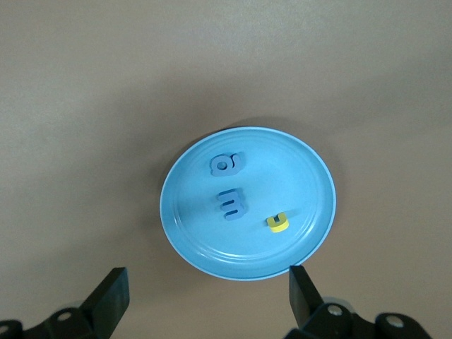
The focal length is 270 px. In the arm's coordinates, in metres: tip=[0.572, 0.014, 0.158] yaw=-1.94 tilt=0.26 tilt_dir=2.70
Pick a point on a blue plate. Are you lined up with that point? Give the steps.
Blue plate: at (242, 176)
Where the gripper would land: (218, 174)
Error right in the picture ≈ 0.027 m
Error up in the picture ≈ -0.006 m
Picture right, in the arm's axes = (cos(yaw), sin(yaw)) = (cos(-1.94), sin(-1.94)) = (-0.361, -0.933)
Picture up, in the arm's axes = (-sin(yaw), cos(yaw)) = (0.933, -0.361)
Move = error right * picture right + error up * picture up = 0.027 * (-0.361, -0.933) + (-0.006) * (0.933, -0.361) = (-0.015, -0.023) m
New position = tip + move = (0.572, 0.014) + (-0.015, -0.023) = (0.557, -0.009) m
Distance to move = sqrt((-0.015)^2 + (-0.023)^2) = 0.027 m
Lined up (within 0.02 m)? 0.027 >= 0.02, so no
